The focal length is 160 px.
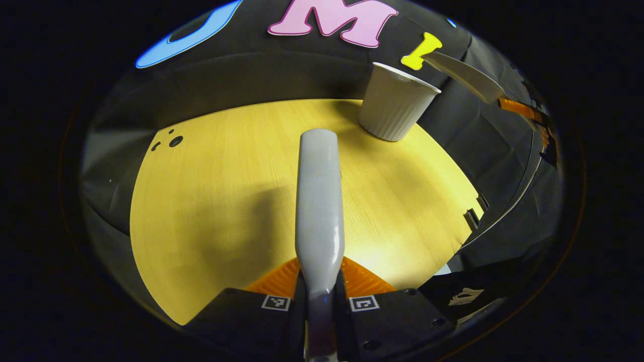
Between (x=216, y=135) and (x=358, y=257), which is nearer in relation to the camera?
(x=358, y=257)

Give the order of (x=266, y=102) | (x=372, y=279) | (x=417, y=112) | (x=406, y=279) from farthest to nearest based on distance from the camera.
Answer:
(x=266, y=102), (x=417, y=112), (x=406, y=279), (x=372, y=279)

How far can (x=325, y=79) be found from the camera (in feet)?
1.432

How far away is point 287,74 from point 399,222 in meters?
0.554

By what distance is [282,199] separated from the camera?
10.68 inches

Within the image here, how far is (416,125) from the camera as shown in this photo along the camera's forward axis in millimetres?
520

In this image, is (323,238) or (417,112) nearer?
(323,238)

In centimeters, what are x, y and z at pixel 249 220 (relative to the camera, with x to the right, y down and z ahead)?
(-12.1, 7.0, 24.4)

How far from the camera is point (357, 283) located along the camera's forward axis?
0.089 meters

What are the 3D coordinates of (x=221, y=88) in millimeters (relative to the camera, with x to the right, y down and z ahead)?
(-305, -333, 337)

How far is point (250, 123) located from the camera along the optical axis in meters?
0.386

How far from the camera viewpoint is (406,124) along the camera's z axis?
36.3 centimetres

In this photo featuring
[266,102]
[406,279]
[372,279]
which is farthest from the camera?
[266,102]

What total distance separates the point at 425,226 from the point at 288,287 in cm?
30.9

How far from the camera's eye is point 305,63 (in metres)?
0.365

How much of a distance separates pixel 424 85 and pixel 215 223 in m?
0.523

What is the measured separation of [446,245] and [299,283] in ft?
1.110

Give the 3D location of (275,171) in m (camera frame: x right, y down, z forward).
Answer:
(-0.090, -0.028, 0.303)

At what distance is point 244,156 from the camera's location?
31.7 cm

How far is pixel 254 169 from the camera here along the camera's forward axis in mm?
301

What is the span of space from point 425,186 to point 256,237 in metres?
0.383

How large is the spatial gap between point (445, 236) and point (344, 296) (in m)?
0.327

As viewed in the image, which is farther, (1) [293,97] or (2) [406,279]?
(1) [293,97]
